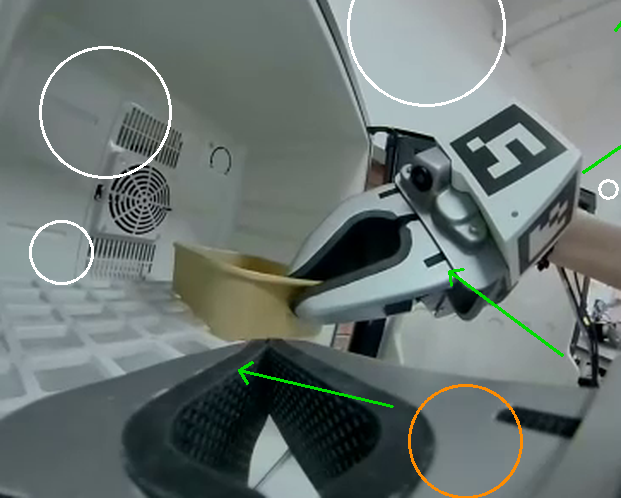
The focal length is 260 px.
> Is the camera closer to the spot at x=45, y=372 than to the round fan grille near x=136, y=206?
yes
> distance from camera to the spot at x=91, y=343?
roughly 3.8 inches
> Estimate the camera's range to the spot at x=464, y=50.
roughly 42.1 inches
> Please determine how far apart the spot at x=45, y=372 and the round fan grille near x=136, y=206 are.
roughly 8.7 inches
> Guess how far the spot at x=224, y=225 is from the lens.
roughly 15.6 inches
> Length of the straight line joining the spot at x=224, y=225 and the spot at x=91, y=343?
roughly 12.3 inches
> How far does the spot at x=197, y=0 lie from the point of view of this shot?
roughly 4.6 inches
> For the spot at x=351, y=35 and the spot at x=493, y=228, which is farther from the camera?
the spot at x=351, y=35
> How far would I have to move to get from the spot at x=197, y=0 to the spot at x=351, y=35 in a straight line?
roughly 35.5 inches
